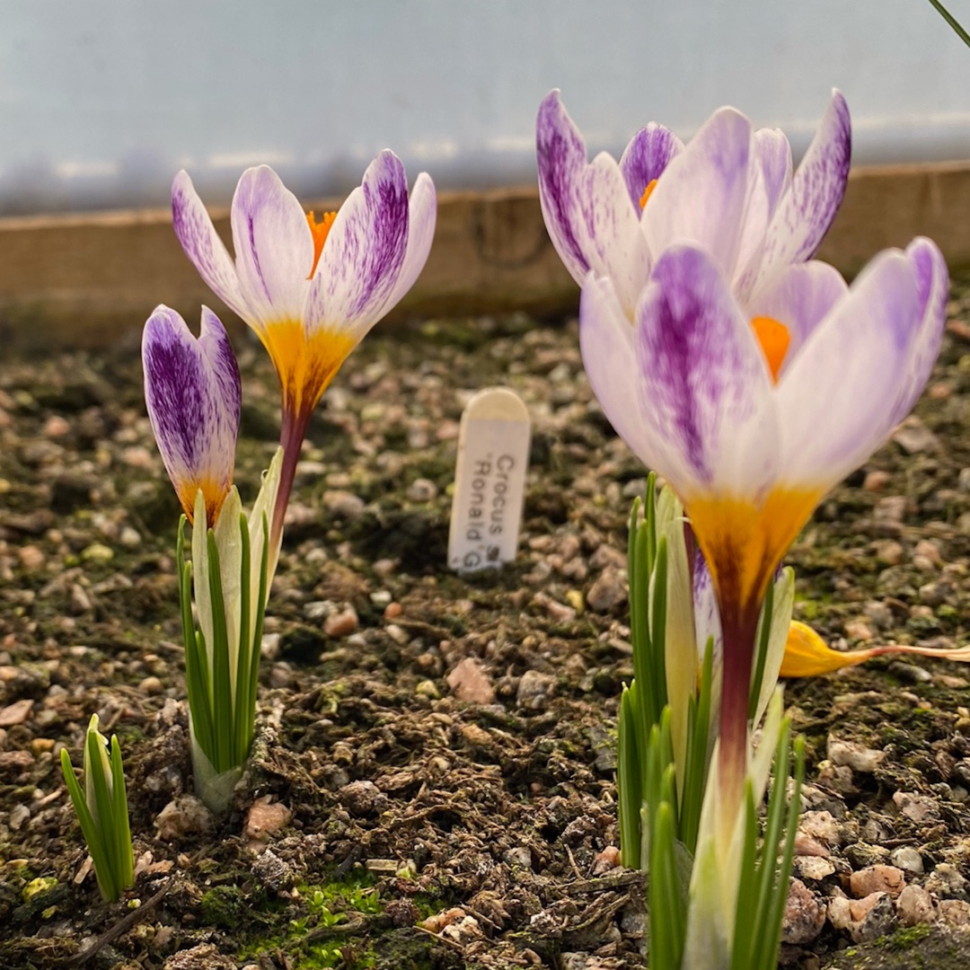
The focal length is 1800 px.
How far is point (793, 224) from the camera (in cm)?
26.0
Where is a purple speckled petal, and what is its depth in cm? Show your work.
Location: (704, 379)
Endpoints: (674, 247), (731, 494)
Size in the image = √((731 − 674)² + (494 − 247)²) = 253 px
True size ≈ 3.1 cm
Depth = focal length × true size ÷ size in the image = 1800 × 3.1 ÷ 253 = 22.1 cm
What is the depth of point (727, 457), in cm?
22.0
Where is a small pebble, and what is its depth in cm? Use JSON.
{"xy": [182, 819], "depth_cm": 31.3}
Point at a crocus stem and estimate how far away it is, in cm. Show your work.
Location: (736, 694)
Endpoints: (731, 805), (737, 602)
Size in the image = √((737 − 731)² + (805 − 602)²) = 203 px
True size ≈ 2.7 cm
Depth = focal length × true size ÷ size in the image = 1800 × 2.7 ÷ 203 = 23.9 cm
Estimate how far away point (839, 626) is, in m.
0.39
